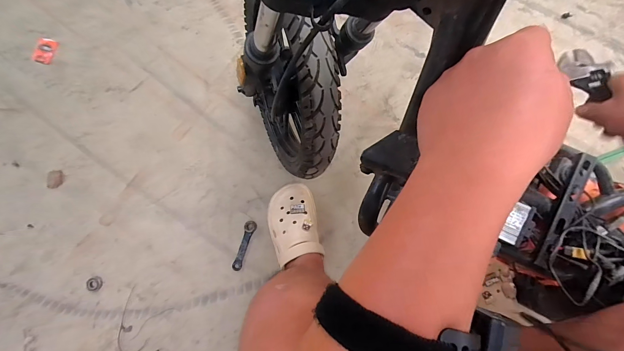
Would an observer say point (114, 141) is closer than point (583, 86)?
No

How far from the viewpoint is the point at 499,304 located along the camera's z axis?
2.075ft

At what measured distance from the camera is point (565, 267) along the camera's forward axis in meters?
0.468

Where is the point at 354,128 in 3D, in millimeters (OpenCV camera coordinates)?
(113, -124, 765)

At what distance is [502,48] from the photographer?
17.9 cm

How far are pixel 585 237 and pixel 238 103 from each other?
0.744 meters

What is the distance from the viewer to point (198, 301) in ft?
2.318

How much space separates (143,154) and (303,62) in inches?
22.03

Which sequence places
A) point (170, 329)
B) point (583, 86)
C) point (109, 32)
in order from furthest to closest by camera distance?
1. point (109, 32)
2. point (170, 329)
3. point (583, 86)

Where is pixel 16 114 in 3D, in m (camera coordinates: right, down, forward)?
(-0.766, -0.158, 0.745)

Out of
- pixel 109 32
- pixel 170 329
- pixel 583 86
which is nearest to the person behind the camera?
pixel 583 86

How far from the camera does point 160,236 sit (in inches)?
28.33

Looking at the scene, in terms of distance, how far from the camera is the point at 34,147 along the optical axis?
74.5cm

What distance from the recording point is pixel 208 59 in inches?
30.52

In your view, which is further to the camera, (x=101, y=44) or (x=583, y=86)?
(x=101, y=44)

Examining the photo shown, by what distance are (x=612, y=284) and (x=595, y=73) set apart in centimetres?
31.1

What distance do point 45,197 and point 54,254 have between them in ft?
0.478

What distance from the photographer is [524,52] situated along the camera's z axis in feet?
0.562

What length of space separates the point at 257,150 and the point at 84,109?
18.66 inches

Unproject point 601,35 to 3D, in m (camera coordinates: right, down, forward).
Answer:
(0.781, -0.379, 0.776)

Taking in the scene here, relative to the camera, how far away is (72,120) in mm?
757

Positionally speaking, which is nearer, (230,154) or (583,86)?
(583,86)

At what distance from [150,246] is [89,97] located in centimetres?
43.5
